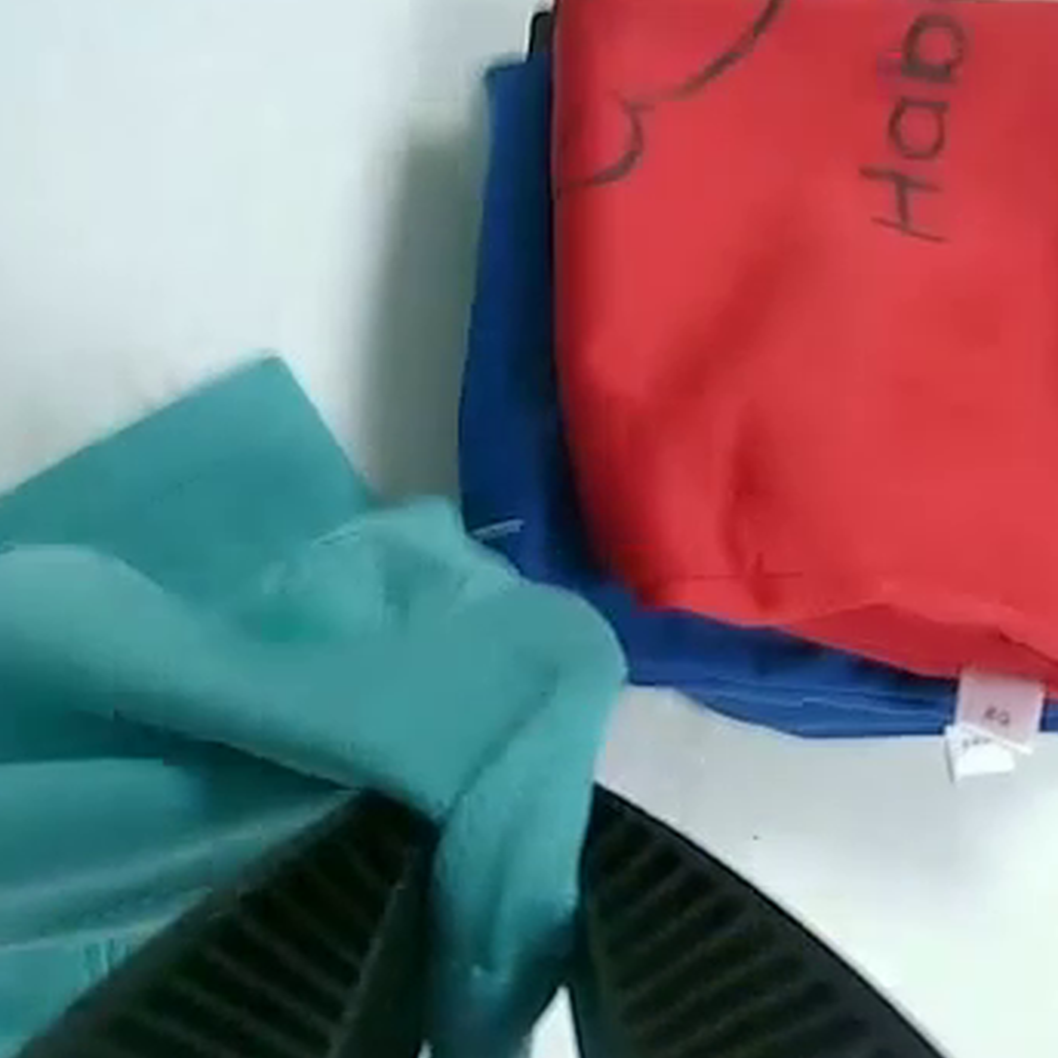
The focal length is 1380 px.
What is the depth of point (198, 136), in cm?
30.5
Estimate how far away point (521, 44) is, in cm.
32.8
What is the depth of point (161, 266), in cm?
29.8
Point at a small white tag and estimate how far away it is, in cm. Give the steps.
Position in the image: (998, 702)
Opposite edges: (959, 703), (1037, 719)
Size in the image = √((1037 - 959)² + (719 - 703)²) = 80 px
Real size ≈ 1.4 cm
Depth = focal length × real size / size in the image = 1380 × 1.4 / 80 = 24.1 cm
